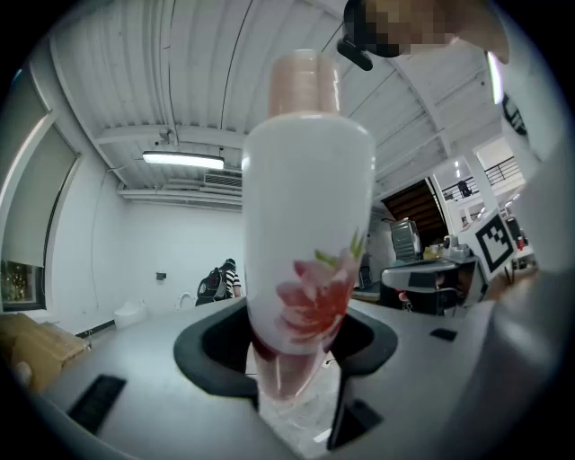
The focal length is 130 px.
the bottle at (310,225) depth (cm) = 5.3
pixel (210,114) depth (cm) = 126.7
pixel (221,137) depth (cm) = 151.3
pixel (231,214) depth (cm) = 304.2
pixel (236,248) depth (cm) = 289.4
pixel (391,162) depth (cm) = 217.3
